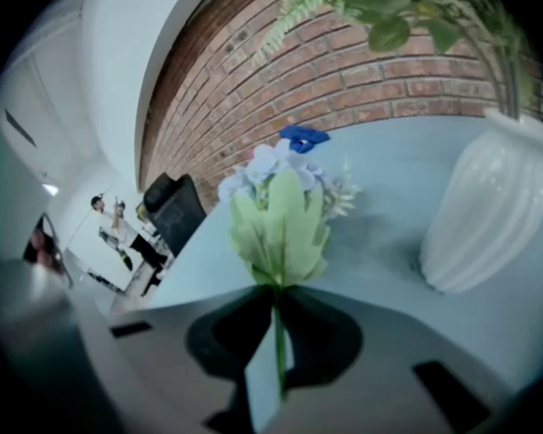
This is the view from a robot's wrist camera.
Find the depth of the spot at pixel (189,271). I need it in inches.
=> 10.5 in
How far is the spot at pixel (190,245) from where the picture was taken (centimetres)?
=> 34.9 cm
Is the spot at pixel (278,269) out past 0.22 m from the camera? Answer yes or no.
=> no
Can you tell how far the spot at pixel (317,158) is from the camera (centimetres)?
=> 31.4 cm
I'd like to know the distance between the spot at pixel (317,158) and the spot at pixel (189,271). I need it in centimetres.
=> 39.8 cm
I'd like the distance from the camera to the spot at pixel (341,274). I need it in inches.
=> 4.9 in
